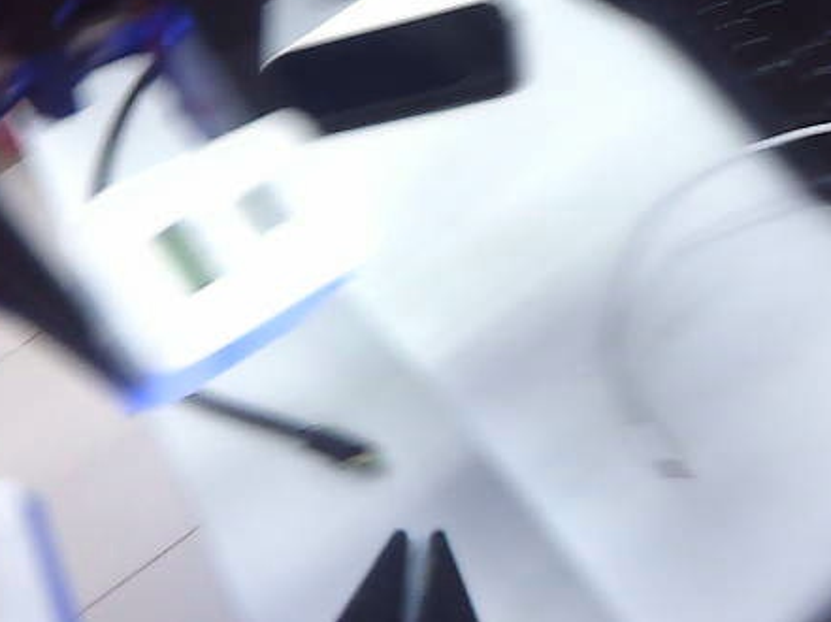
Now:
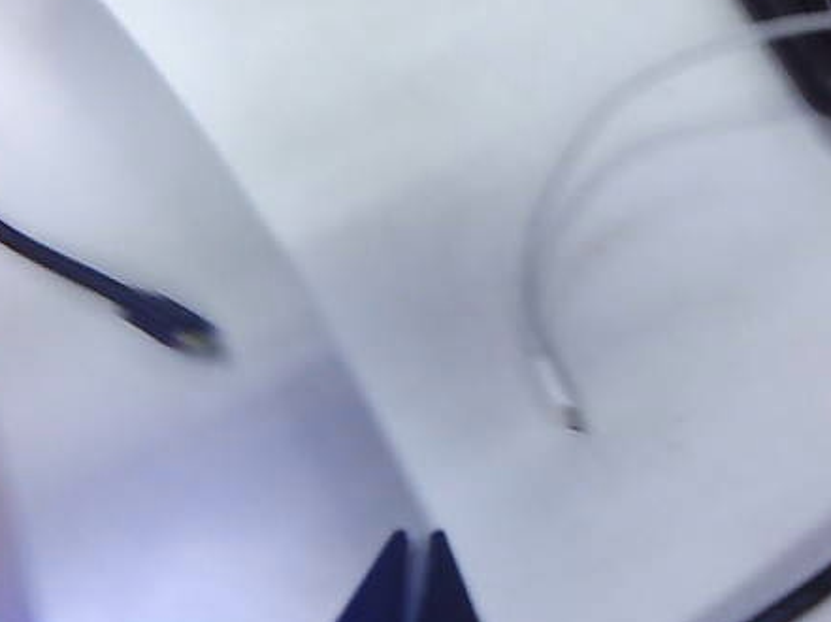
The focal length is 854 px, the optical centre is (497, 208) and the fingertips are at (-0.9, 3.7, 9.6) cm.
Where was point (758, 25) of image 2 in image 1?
[760, 141]
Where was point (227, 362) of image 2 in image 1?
[391, 475]
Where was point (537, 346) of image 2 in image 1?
[637, 416]
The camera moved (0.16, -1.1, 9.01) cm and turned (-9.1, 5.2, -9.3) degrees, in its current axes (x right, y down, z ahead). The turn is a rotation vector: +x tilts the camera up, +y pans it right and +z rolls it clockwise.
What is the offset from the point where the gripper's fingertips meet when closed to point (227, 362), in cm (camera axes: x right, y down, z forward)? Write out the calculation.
Match in image 1: (391, 475)
Lens distortion: small
Corrected for the turn = (391, 475) rotated by (9.1, -5.2, 9.3) degrees = (286, 310)
Disparity in x = 286 - 227 = 59 px
Pixels from centre = 286 - 497 = -211 px
Depth = (focal length * move right - pixels from centre * move ahead) / disparity = (854 * 0.16 - (-211) * 9.01) / 59 = (136.64 - (-1901.11)) / 59 = 2037.75 / 59 = 34.5 cm
Right of the camera = (x - centre x) * depth / focal length = (227 - 497) * 34.5 / 854 = -10.9 cm
Down from the camera = (y - centre y) * depth / focal length = (362 - 208) * 34.5 / 854 = 6.2 cm
From the fingertips = (right, down, depth) - fingertips = (-10.9, 6.2, 34.5) - (-0.9, 3.7, 9.6) = (-10.0, 2.5, 24.9) cm
Is that point where the fingertips would close? no
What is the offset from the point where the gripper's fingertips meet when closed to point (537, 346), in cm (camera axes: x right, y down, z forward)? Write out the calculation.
Match in image 1: (637, 416)
Lens distortion: small
Corrected for the turn = (637, 416) rotated by (9.1, -5.2, 9.3) degrees = (533, 289)
Disparity in y = 289 - 346 = -57 px
Pixels from centre = 289 - 208 = 81 px
Depth = (focal length * move down - pixels from centre * move ahead) / disparity = (854 * (-1.1) - 81 * 9.01) / (-57) = (-939.4 - 729.81) / (-57) = -1669.21 / (-57) = 29.3 cm
Right of the camera = (x - centre x) * depth / focal length = (537 - 497) * 29.3 / 854 = 1.4 cm
Down from the camera = (y - centre y) * depth / focal length = (346 - 208) * 29.3 / 854 = 4.7 cm
From the fingertips = (right, down, depth) - fingertips = (1.4, 4.7, 29.3) - (-0.9, 3.7, 9.6) = (2.3, 1.0, 19.7) cm
Is that point where the fingertips would close? no
